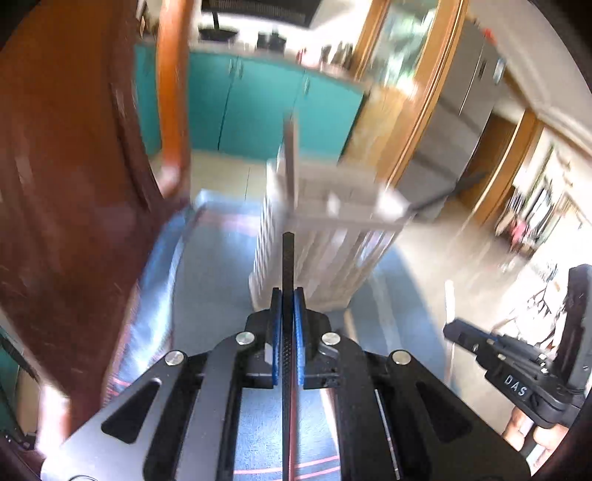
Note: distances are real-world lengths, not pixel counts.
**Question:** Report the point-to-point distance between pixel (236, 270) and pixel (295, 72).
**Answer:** 1298 mm.

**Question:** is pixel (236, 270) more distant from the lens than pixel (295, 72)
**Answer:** Nope.

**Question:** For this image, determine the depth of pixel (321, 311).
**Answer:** 281 mm.

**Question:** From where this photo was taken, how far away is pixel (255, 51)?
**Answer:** 1098 mm.

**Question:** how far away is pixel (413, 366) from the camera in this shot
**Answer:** 58 mm.

